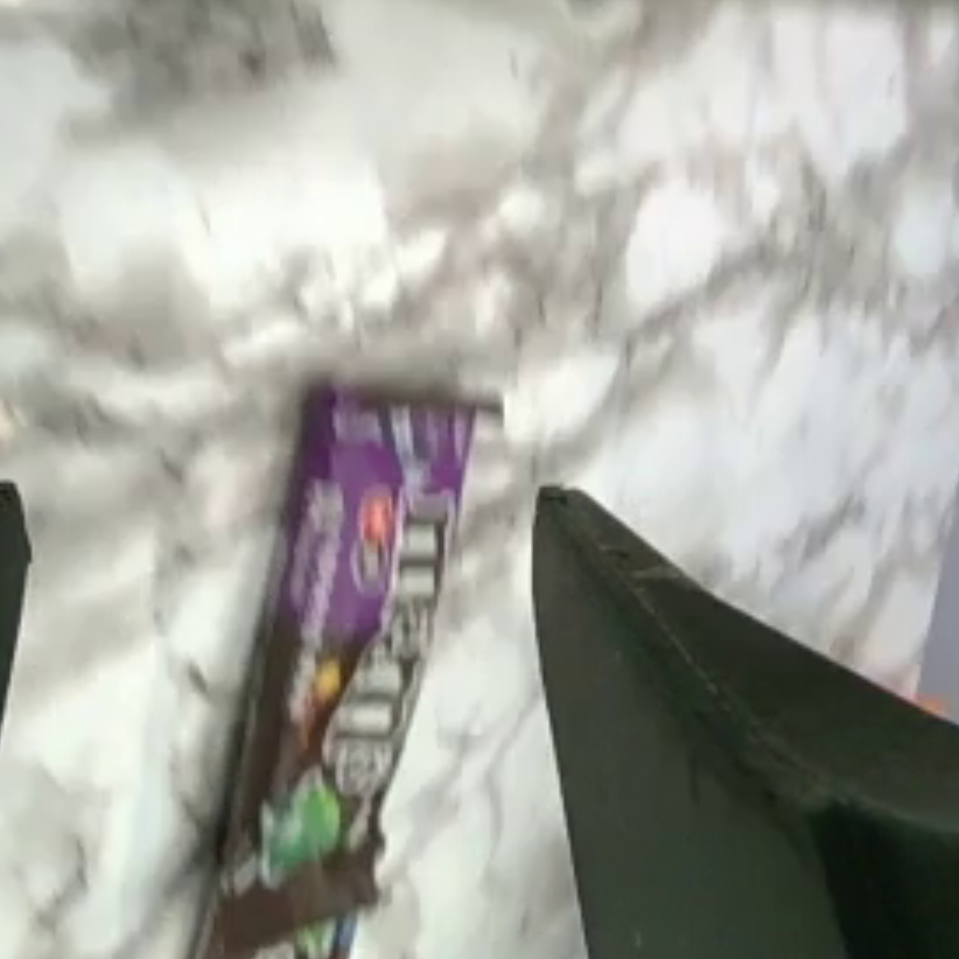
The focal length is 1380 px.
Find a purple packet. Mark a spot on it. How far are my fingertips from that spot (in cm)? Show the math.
Where the fingertips would meet: at (272, 519), depth ≈ 14.9 cm
Purple packet: at (379, 467), depth ≈ 30.4 cm
Ahead = object depth − fingertip depth = 30.4 − 14.9 = 15.5 cm
Right of the fingertips ≈ 1.7 cm
Down from the fingertips ≈ 0.8 cm
Distance = √(ahead² + right² + down²) = √(15.5² + 1.7² + 0.8²) = 15.6 cm
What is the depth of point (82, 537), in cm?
26.0
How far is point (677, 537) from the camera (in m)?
0.470
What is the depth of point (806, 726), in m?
0.082
